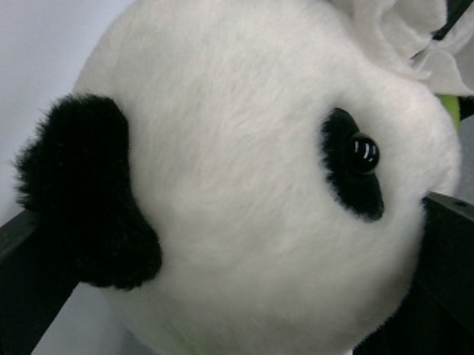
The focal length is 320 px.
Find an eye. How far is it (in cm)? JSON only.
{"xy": [350, 151], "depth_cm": 7.0}
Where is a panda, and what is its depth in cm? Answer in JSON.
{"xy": [236, 159], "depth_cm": 6.9}
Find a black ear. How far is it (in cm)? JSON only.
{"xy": [73, 163], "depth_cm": 5.9}
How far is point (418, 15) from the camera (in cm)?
8.6
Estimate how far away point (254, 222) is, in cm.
7.0
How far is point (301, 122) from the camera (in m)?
0.07
